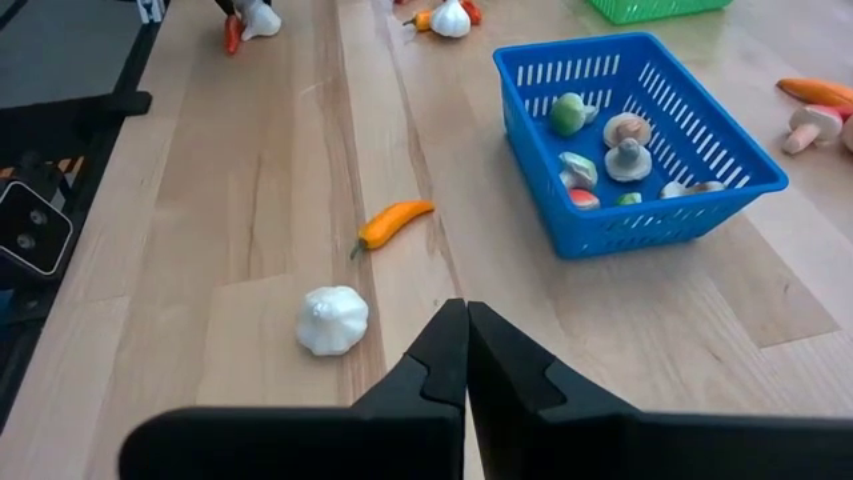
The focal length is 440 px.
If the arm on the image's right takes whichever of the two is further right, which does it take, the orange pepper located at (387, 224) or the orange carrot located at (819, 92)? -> The orange carrot.
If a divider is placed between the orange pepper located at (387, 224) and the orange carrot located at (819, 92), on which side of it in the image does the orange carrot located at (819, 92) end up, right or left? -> Right.
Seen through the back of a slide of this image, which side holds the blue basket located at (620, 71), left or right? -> Left.
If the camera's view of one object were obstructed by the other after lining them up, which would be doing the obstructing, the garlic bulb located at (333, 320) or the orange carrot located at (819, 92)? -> The garlic bulb.
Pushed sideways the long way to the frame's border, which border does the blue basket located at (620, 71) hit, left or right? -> Left.
